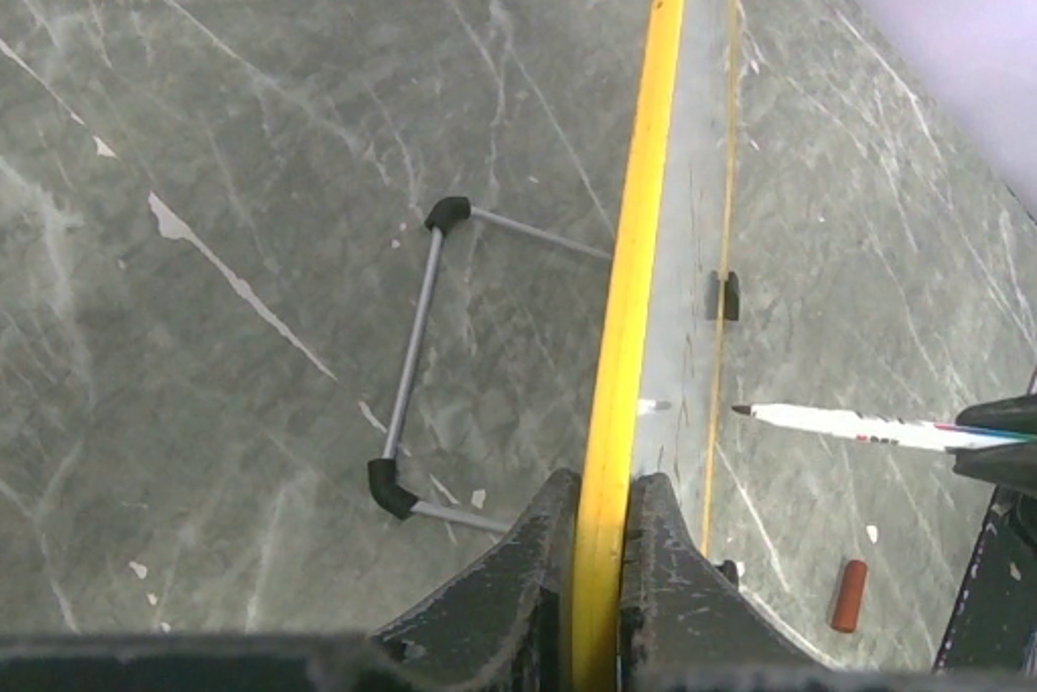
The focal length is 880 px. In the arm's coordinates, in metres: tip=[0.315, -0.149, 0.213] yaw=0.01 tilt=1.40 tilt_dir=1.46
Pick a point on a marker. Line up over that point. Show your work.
Marker: at (918, 435)
Going straight down, the gripper lands at: (302, 659)
Offset right in the picture ≈ 0.160 m
Offset up in the picture ≈ 0.070 m
Picture right, in the arm's axes = (cos(yaw), sin(yaw)) = (cos(0.01), sin(0.01)) = (1.000, 0.010)
Picture up, in the arm's axes = (-sin(yaw), cos(yaw)) = (-0.010, 1.000)
Move = offset right × picture right + offset up × picture up = 0.160 × (1.000, 0.010) + 0.070 × (-0.010, 1.000) = (0.159, 0.072) m
New position = tip + move = (0.315, -0.149) + (0.159, 0.072) = (0.474, -0.077) m
Length of the move = √(0.159² + 0.072²) = 0.175 m
Lined up already (within 0.02 m)? 0.175 ≥ 0.02, so no
